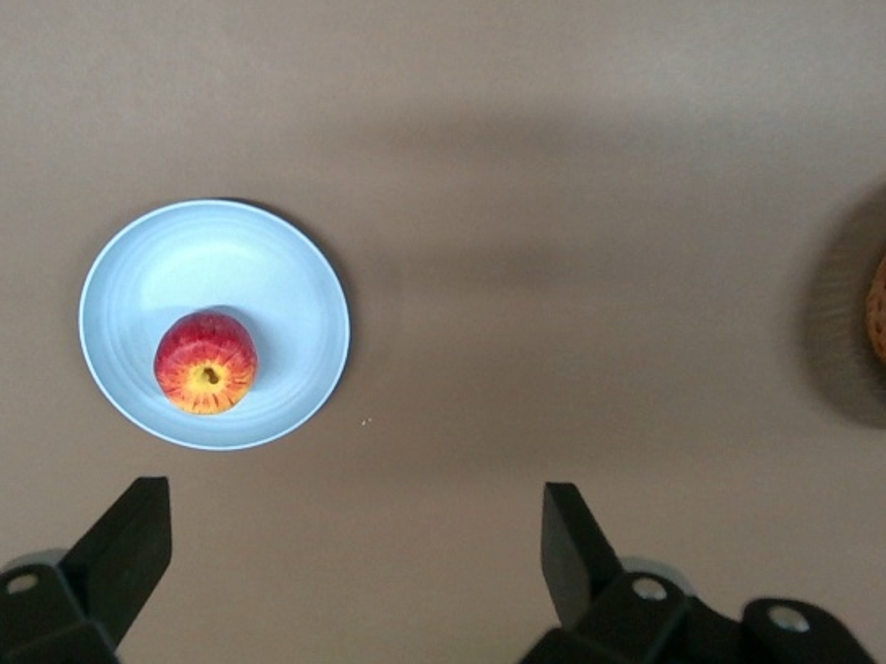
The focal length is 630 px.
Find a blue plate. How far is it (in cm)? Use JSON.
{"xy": [227, 256], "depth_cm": 47.8}
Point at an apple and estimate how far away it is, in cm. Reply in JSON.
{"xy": [206, 362], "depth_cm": 43.6}
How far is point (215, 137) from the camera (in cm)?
45.7
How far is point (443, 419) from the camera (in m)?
0.538
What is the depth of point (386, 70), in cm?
45.6
